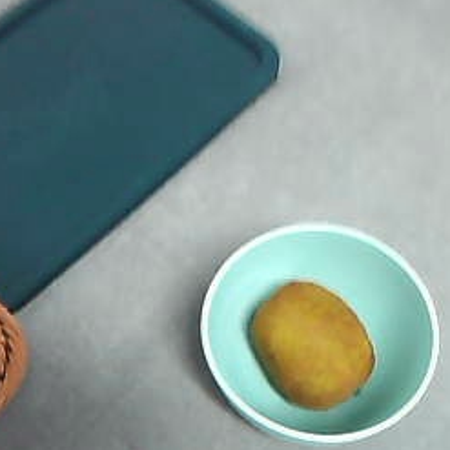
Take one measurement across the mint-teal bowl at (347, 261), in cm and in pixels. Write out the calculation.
True span ≈ 12.3 cm
Opposite edges: (201, 333), (438, 333)
Apparent span = 438 − 201 = 237 px
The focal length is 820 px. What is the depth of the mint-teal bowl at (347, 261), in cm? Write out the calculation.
Distance from the camera = focal length × true span ÷ apparent span = 820 × 12.3 ÷ 237 = 42.6 cm
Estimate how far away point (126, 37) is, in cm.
55.2
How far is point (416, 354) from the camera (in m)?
0.434
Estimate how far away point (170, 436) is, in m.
0.444
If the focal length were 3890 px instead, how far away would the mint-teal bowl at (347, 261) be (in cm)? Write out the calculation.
Distance from the camera = focal length × true span ÷ apparent span = 3890 × 12.3 ÷ 237 = 201.9 cm
